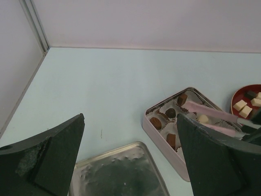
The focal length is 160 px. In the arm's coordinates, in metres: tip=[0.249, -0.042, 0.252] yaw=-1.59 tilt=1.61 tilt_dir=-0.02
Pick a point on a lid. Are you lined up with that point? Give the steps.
Lid: at (118, 175)
Spot straight below the gripper: (126, 185)
Gap right in the image ≈ -0.017 m
Gap up in the image ≈ 0.019 m
Image right, in the arm's axes = (cos(yaw), sin(yaw)) = (cos(-1.59), sin(-1.59)) = (-0.019, -1.000)
Image up, in the arm's axes = (-sin(yaw), cos(yaw)) = (1.000, -0.019)
Move = gap right * image right + gap up * image up = -0.017 * (-0.019, -1.000) + 0.019 * (1.000, -0.019) = (0.019, 0.017) m
Goal = tip + move = (0.249, -0.042) + (0.019, 0.017) = (0.268, -0.025) m
Distance to move = sqrt(0.019^2 + 0.017^2) = 0.025 m
Lined up (within 0.02 m)? 0.025 >= 0.02, so no
